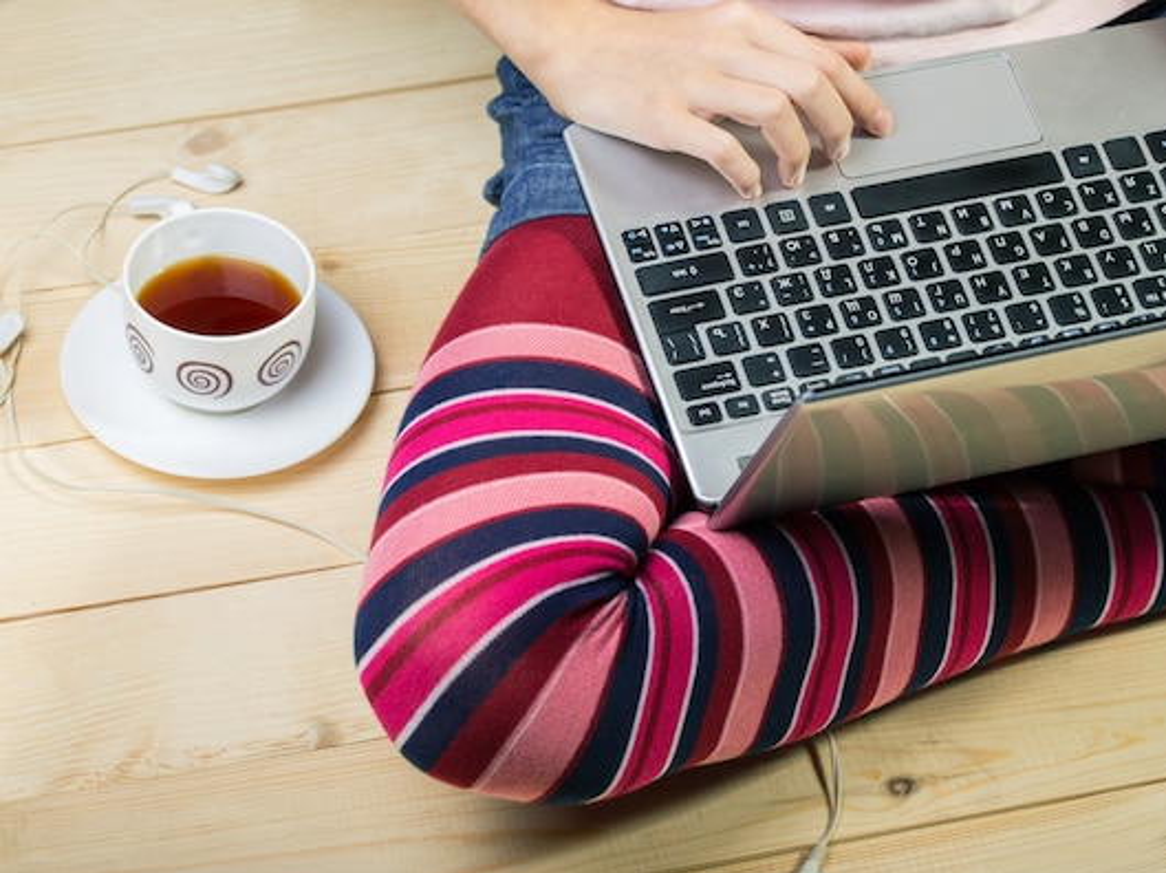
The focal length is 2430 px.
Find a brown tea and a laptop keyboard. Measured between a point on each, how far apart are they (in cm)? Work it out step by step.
Brown tea: at (219, 296), depth ≈ 114.2 cm
Laptop keyboard: at (946, 270), depth ≈ 105.2 cm
Offset in the image plane ≈ 33.2 cm
Depth offset = 114.2 - 105.2 = 9.0 cm
Distance = √(offset in the image plane² + depth offset²) = √(33.2² + 9.0²) = 34.4 cm
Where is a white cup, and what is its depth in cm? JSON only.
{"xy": [199, 322], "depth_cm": 113.6}
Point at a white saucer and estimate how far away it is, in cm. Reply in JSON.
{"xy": [212, 433], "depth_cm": 116.0}
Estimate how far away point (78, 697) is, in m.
1.124
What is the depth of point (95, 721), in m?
1.119
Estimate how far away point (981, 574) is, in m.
1.106
